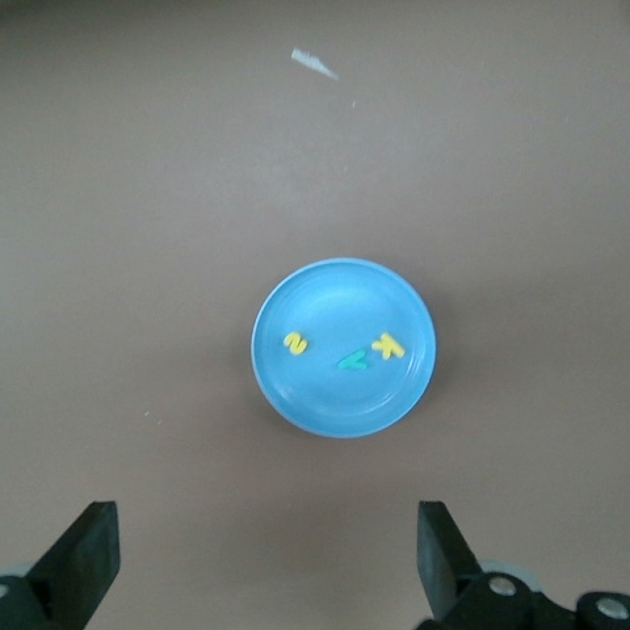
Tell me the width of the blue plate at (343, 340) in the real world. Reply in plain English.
About 19.7 cm.
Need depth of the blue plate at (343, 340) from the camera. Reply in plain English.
I'd estimate 56.5 cm.
